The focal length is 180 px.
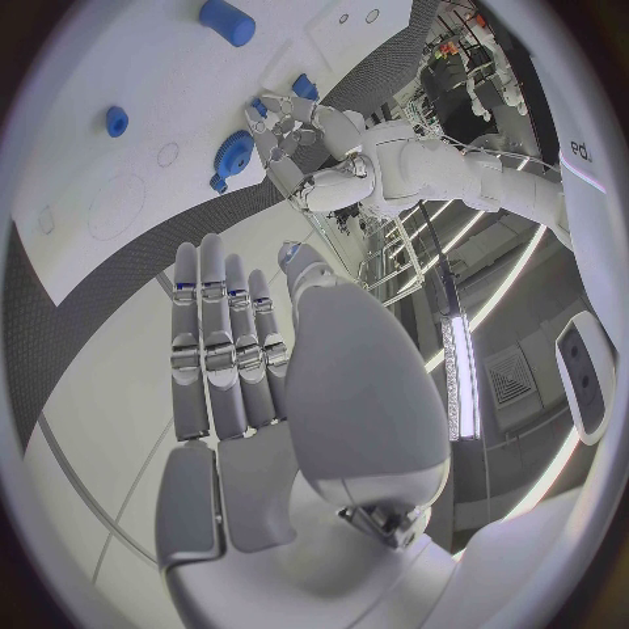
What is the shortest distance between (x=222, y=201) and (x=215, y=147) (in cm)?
13.9

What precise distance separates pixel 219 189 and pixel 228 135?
6.8 cm

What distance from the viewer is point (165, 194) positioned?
14.9 cm

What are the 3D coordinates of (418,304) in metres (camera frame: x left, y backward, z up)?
(-1.538, -2.202, 0.104)

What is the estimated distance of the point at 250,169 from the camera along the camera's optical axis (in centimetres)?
27.8

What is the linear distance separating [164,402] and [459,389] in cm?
139.4

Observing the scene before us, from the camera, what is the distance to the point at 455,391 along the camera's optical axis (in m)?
0.446

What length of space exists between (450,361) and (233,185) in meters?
0.735

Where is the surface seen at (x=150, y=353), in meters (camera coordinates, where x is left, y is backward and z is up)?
(0.898, -0.754, -0.178)

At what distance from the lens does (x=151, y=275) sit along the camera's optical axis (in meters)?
0.240

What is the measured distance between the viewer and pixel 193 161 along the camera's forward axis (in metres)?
0.149

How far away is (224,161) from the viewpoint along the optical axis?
18.1cm

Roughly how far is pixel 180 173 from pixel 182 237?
139 mm

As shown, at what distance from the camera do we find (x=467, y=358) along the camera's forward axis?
0.459 meters

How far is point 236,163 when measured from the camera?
0.631 feet

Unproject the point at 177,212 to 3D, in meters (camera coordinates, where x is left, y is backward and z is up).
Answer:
(0.186, -0.194, 0.115)

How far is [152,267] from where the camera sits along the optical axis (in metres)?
0.229
